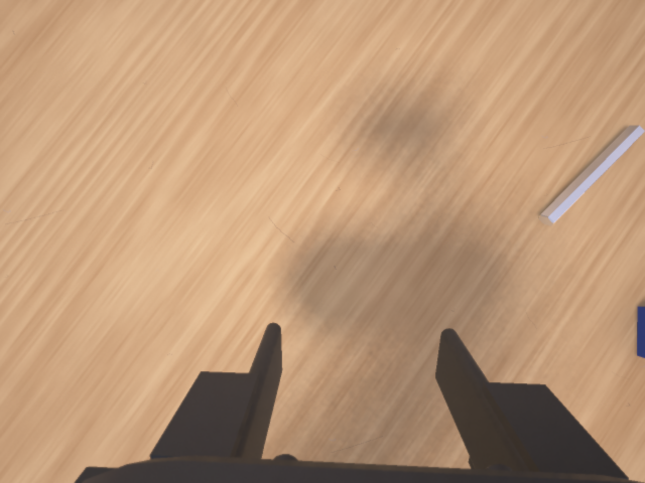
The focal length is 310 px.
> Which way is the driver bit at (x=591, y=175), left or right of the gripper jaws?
Right, judging by the image.
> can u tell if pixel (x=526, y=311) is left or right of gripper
Pixel (x=526, y=311)? right.
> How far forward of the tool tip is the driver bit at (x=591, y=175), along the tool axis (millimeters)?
Still 87mm.
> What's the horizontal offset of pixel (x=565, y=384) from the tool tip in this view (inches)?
Something like 4.9in right.
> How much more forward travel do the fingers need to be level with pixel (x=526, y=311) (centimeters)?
6.8cm or so.
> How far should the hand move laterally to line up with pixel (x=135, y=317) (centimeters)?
About 11.5cm left, I think.
